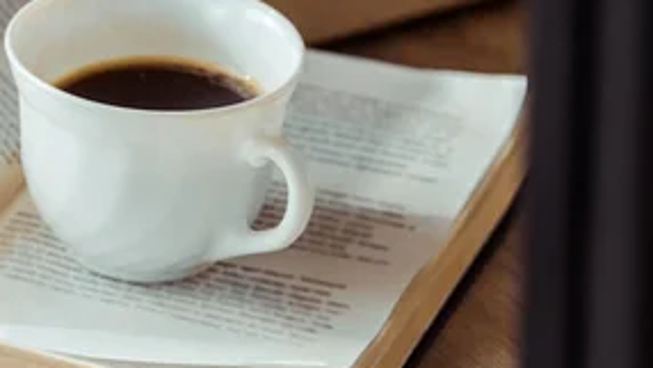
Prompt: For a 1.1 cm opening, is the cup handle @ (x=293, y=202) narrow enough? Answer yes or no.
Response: no

